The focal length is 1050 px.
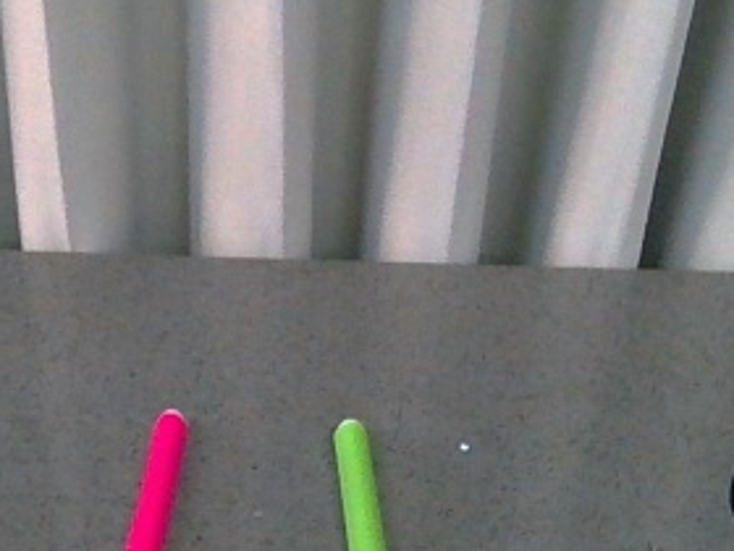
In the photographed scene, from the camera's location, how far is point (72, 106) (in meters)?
0.588

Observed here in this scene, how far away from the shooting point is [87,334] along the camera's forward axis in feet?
1.878

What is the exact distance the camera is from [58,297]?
0.602m

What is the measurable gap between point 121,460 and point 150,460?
0.068 ft

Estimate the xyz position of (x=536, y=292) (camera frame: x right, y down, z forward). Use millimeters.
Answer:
(99, 9, 653)

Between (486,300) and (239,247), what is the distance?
0.155 meters

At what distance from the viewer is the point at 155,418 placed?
0.514 meters

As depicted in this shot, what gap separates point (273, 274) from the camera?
2.125 ft

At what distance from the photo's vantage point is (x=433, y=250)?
668mm

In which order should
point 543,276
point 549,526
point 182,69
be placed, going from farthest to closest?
point 543,276
point 182,69
point 549,526

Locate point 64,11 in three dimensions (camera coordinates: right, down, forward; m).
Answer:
(-0.167, -0.146, 0.554)

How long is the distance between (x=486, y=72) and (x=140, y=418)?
0.270m

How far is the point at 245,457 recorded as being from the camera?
49.5 centimetres

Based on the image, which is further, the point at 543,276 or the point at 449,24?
the point at 543,276

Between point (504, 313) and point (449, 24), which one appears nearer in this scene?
point (449, 24)

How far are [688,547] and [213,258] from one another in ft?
1.052

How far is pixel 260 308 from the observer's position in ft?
2.011

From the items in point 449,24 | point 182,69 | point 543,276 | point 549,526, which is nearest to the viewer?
point 549,526

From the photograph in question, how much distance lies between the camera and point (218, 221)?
652mm

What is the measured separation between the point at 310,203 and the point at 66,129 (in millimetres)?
158

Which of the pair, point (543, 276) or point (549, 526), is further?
point (543, 276)

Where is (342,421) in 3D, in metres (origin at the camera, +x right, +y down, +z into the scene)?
(-0.014, 0.071, 0.525)

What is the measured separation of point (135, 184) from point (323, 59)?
0.149 metres
